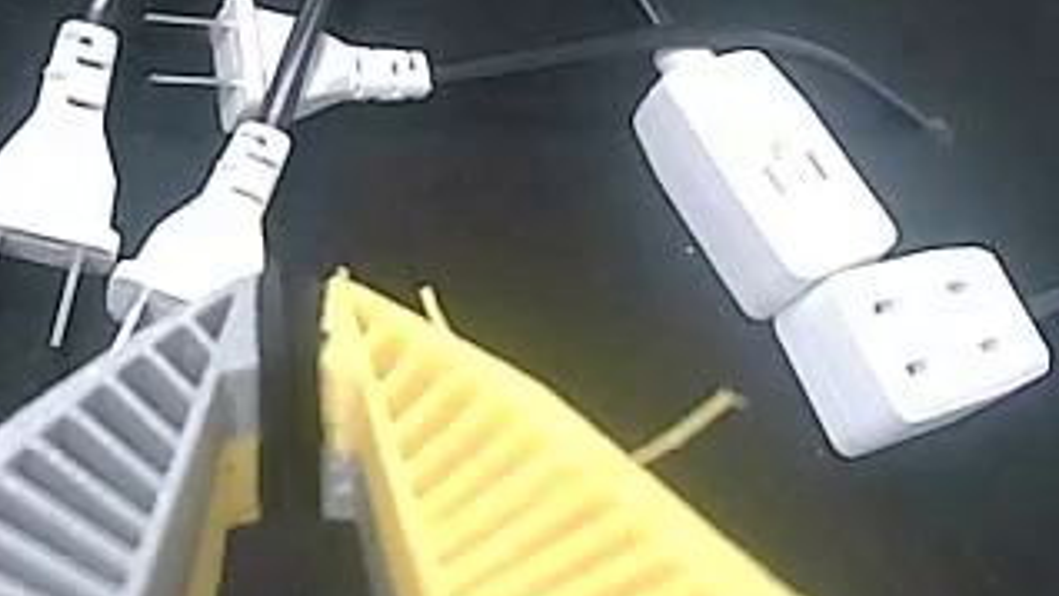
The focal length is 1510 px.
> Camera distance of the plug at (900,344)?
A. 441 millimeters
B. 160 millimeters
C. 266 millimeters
C
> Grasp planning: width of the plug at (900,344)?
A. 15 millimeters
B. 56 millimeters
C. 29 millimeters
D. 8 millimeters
C
